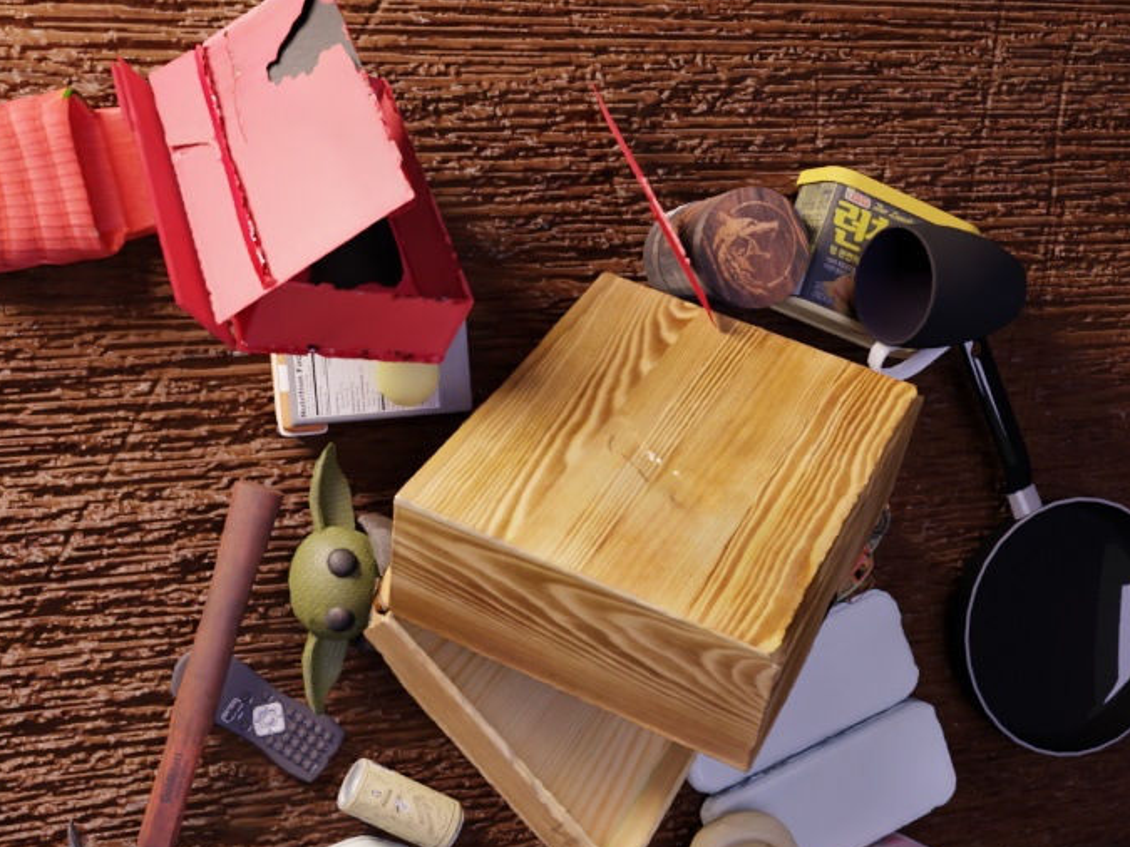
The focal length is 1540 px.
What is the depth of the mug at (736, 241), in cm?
106.7
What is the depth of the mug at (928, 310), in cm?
106.8
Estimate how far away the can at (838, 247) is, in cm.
112.2
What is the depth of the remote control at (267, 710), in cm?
103.0
